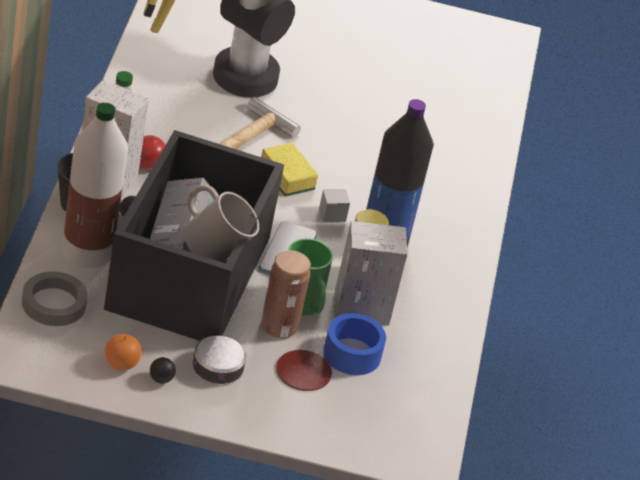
distance from camera to the jar seen at (285, 294)? I need it in feet. Tell me briefly.
Answer: Roughly 11.9 ft from the viewpoint.
the depth at the bottle seen at (402, 168)? I need it in feet. Tell me briefly.
Answer: Around 12.3 ft.
please estimate depth for the spot at pixel (377, 174)
I need it in feet. Tell me briefly.
Answer: Maybe 12.5 ft.
In terms of depth, which comes first from the camera: the spot at pixel (78, 111) or the spot at pixel (130, 219)? Tell me briefly.
Answer: The spot at pixel (130, 219), it seems.
What's the depth of the spot at pixel (273, 65) in this frame? I need it in feet. Tell me briefly.
Answer: Maybe 13.8 ft.
What's the depth to the spot at pixel (182, 457)? I need it in feet. Tell me briefly.
Answer: I'd estimate 14.7 ft.
